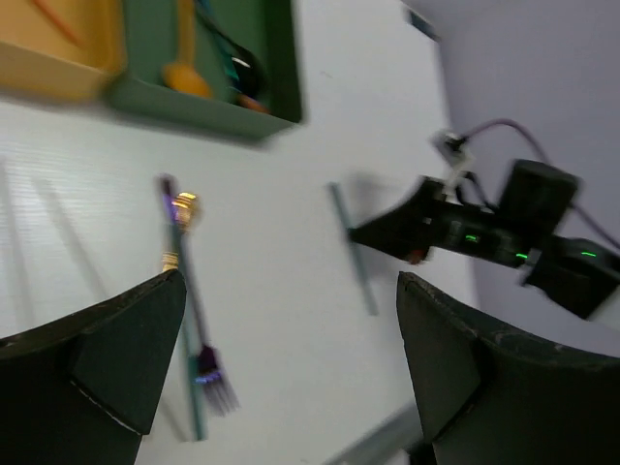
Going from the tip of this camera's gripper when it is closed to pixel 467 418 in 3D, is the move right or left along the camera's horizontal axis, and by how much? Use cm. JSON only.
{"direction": "right", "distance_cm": 4.2}

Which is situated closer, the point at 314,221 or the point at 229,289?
the point at 229,289

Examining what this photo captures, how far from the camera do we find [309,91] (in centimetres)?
50.9

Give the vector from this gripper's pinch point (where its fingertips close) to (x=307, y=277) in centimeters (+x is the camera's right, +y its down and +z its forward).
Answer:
(1.1, 3.3, 30.6)

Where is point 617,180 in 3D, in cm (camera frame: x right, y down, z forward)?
(54.2, -9.6, 64.7)

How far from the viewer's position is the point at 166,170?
340 mm

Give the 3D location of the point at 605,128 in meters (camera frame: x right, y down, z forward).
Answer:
(0.528, -0.188, 0.654)

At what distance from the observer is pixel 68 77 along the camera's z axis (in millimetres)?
253

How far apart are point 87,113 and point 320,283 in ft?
0.99

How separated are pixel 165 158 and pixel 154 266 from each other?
0.10 m

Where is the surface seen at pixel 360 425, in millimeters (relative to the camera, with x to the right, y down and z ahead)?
(75, 244, 488)

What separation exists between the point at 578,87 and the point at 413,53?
1.008ft

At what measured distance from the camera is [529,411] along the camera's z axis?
0.06 m

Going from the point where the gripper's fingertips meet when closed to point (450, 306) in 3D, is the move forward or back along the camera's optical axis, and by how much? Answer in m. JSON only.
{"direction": "back", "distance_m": 0.046}

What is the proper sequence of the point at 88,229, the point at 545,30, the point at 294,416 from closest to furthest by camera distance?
1. the point at 88,229
2. the point at 294,416
3. the point at 545,30

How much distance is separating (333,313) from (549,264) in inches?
9.58

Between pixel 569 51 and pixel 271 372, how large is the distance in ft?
2.49

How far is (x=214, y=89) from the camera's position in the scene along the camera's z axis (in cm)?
38.8

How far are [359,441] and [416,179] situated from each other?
0.45m

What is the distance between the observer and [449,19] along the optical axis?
32.29 inches

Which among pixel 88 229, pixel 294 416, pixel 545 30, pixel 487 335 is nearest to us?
pixel 487 335

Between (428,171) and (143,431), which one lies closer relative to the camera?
(143,431)

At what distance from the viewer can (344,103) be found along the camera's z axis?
22.32 inches

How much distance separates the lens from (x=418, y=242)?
0.44 metres

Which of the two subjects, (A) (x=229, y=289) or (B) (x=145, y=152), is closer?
(B) (x=145, y=152)

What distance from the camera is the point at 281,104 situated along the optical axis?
39.7 centimetres

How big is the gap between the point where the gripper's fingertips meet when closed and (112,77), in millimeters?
215
